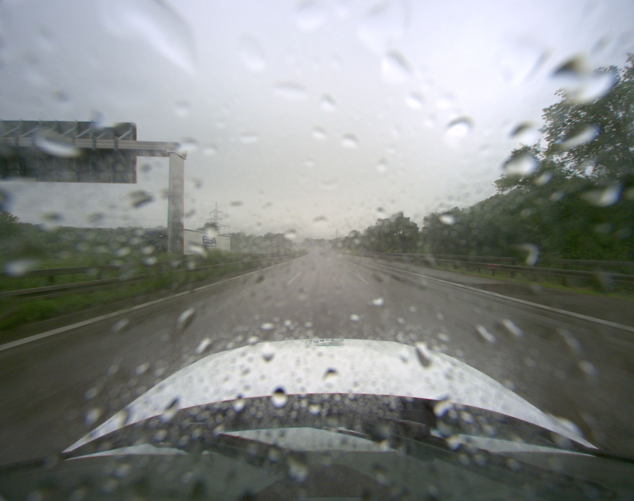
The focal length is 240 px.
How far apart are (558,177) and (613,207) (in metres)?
6.46

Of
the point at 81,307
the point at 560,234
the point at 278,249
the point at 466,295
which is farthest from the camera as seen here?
the point at 278,249

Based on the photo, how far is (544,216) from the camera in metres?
22.3

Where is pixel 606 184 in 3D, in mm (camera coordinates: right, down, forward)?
(22569, -5072, 18791)

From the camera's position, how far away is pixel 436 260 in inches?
813

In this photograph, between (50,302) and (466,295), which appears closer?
(50,302)

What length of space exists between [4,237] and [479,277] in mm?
60683

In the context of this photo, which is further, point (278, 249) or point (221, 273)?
point (278, 249)

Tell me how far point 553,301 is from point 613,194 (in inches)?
822

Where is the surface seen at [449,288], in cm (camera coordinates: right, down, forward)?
(514, 156, 949)

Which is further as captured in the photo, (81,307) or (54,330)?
(81,307)

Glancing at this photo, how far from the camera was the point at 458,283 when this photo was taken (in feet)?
35.5

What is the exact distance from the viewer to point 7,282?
5608 mm

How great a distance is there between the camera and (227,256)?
694 inches

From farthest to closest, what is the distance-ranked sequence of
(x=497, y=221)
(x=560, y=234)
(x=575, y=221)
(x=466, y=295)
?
(x=497, y=221) → (x=560, y=234) → (x=575, y=221) → (x=466, y=295)

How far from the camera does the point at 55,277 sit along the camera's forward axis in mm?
6315

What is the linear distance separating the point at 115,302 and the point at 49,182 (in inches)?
574

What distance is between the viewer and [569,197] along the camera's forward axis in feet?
73.3

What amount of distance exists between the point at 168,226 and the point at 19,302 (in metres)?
8.86

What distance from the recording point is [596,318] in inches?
208

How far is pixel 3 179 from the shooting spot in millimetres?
14992

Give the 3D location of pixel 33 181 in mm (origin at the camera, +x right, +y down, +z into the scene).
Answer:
(-18314, -4244, 15074)

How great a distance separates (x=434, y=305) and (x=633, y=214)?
79.5 feet
